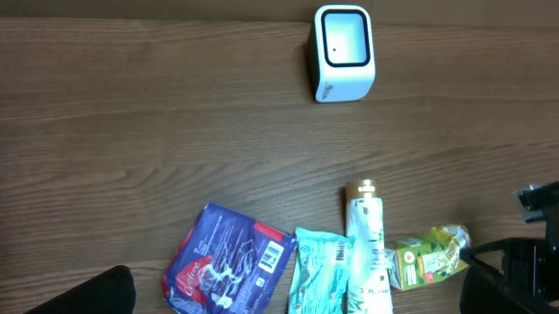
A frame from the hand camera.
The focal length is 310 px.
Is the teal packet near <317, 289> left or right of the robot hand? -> Right
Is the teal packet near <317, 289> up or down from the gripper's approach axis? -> Down
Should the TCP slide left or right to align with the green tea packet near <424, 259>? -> Right
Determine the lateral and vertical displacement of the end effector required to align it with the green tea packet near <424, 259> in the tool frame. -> Right: 17.1 cm / down: 20.6 cm
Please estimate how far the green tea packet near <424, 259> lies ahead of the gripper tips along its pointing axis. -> Approx. 24.4 cm
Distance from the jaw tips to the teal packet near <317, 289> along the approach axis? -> Approx. 21.7 cm
